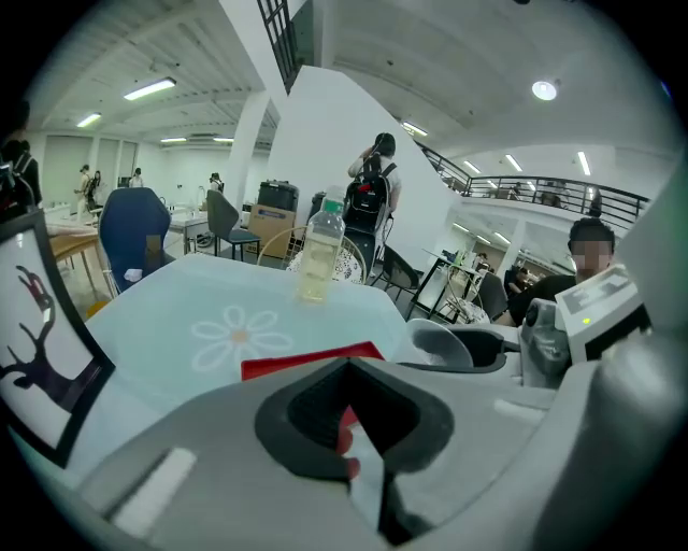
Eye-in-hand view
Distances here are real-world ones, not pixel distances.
### How far is point (492,214) to point (424,282)?
376 cm.

### How far is point (433,179) to point (425,227)?
103 cm.

### How far is point (417,305) to point (204,184)?
624 cm.

### does point (417,305) sit further than 130 cm away from the lens
True or false?
True.

